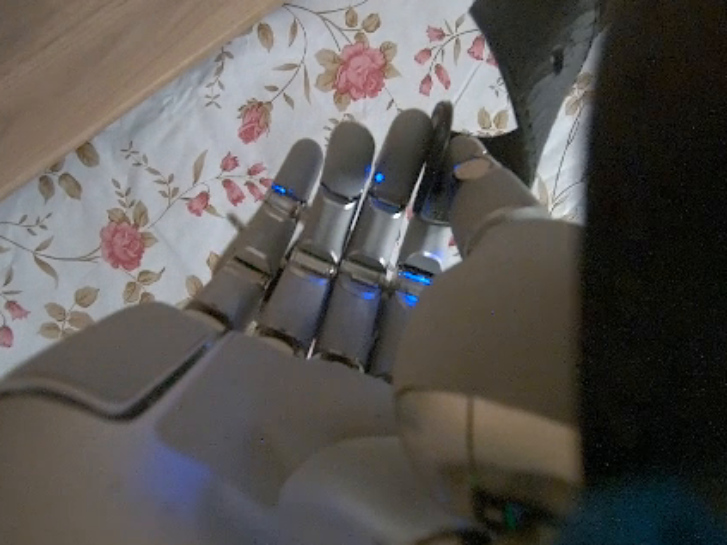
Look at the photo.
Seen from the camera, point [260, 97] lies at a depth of 41 centimeters.
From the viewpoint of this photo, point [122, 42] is 30 centimeters away.
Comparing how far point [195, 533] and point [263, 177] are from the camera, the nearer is point [195, 533].
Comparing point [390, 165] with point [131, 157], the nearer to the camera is point [390, 165].
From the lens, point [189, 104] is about 40 centimeters away.
